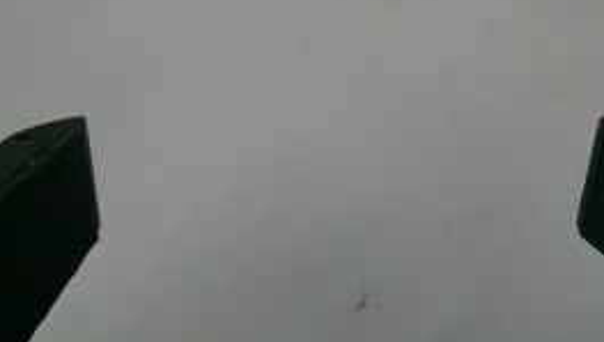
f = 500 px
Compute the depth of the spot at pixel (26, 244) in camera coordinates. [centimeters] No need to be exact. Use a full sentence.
The spot at pixel (26, 244) appears at a camera distance of 7 centimeters.

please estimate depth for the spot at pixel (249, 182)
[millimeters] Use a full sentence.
The spot at pixel (249, 182) appears at a camera distance of 201 millimeters.

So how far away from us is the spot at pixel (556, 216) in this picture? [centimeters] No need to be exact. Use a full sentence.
The camera is separated from the spot at pixel (556, 216) by 17 centimeters.

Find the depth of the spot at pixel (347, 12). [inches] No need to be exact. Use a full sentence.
The spot at pixel (347, 12) lies at roughly 9 inches from the camera.

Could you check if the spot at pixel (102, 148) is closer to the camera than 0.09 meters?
no

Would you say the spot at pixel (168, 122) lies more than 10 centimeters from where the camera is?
yes

